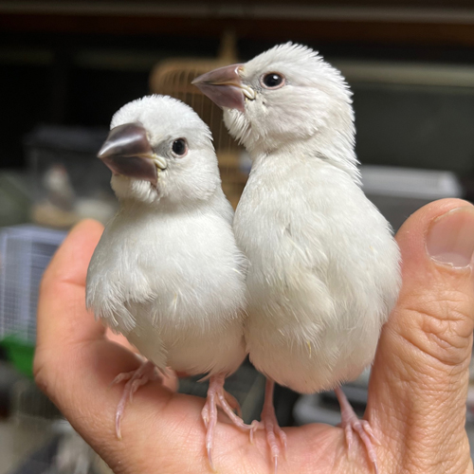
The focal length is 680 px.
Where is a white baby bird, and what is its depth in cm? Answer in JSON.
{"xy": [169, 252], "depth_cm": 17.2}
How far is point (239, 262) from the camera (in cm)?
17.3
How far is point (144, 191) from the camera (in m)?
0.171
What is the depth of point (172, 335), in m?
0.173
